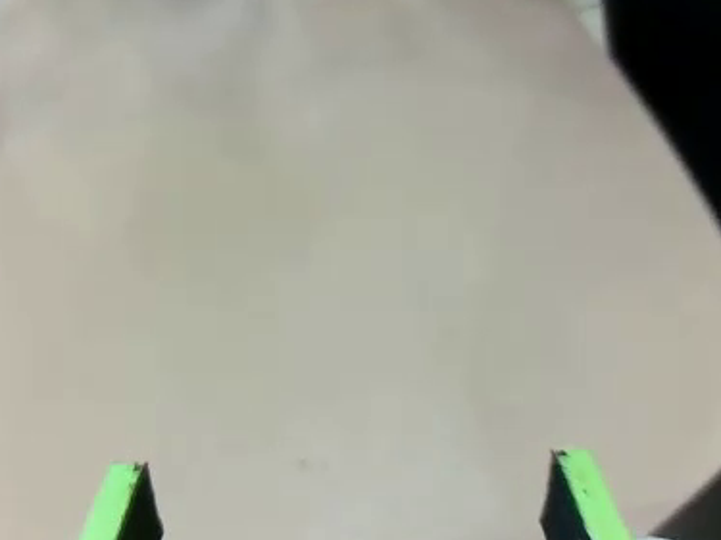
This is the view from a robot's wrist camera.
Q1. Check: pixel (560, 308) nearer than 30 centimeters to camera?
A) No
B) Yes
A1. A

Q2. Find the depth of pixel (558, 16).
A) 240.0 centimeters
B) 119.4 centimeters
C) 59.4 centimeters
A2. C

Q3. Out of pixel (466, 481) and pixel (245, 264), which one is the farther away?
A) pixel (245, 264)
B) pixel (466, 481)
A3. A

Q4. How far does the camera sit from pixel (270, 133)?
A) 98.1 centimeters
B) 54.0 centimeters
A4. B

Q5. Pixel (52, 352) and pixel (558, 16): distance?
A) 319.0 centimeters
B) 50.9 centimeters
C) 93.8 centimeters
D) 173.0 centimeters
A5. B

